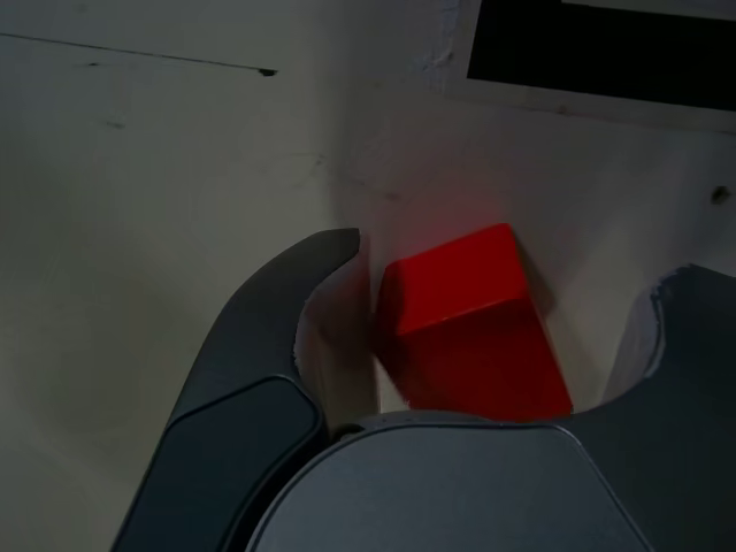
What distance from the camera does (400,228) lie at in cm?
13.9

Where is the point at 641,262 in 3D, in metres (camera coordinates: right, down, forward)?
(0.083, -0.004, 0.133)

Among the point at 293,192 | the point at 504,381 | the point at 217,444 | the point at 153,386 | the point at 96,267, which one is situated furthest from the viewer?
the point at 153,386

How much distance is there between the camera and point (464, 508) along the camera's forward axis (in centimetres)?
5.3

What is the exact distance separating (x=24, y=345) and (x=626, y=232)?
0.237m

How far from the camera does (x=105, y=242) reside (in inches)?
6.24

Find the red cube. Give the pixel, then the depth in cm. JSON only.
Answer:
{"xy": [466, 328], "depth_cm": 11.1}

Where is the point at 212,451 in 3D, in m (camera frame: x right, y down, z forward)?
(-0.023, 0.026, 0.066)

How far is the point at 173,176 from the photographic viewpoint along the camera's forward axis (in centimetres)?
14.1

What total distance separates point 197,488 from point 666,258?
137 millimetres

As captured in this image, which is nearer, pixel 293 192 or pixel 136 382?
pixel 293 192

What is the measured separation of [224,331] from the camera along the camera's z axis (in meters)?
0.086

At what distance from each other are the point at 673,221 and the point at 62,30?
0.179 m

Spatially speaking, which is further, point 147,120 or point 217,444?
point 147,120

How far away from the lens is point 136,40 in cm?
12.2

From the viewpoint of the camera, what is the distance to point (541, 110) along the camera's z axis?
116mm

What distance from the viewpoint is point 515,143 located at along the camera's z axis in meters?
0.121

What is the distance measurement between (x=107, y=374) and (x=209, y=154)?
0.119 metres
